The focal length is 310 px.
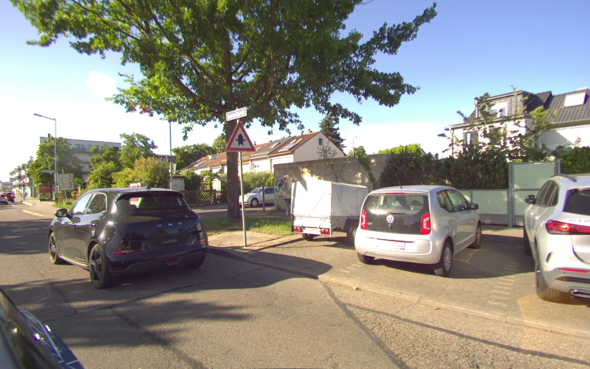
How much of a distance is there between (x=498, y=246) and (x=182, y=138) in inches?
463

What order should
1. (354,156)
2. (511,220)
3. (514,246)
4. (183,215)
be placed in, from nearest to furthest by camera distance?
(183,215), (514,246), (511,220), (354,156)

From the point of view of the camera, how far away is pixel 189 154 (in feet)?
236

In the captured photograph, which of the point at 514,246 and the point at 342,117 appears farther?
the point at 342,117

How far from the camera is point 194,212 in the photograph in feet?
15.8

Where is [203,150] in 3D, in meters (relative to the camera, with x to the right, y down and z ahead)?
(-21.09, -7.79, 74.82)

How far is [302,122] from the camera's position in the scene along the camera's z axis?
12.7 metres

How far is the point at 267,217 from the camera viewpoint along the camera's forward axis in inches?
493

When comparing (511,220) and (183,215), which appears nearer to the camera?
(183,215)

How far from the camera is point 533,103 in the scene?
26038 millimetres

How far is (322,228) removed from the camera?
7.14 m

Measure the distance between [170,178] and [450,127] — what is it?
23371 mm

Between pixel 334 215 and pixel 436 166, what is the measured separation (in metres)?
5.34

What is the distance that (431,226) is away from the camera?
492 cm

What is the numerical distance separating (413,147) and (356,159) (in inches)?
1799

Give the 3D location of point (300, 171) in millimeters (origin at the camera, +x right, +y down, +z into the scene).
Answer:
(479, -543, 14485)

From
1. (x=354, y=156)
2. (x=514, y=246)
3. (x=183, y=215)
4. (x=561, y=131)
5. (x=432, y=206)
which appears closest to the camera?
(x=183, y=215)

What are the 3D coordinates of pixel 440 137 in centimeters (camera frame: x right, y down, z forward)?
(857, -256, 1747)

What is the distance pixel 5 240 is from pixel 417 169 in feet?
43.6

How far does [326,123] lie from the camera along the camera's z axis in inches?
2575

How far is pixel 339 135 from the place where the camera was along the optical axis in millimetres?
64579

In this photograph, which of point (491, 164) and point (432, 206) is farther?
point (491, 164)

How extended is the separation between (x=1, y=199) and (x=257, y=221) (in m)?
46.7
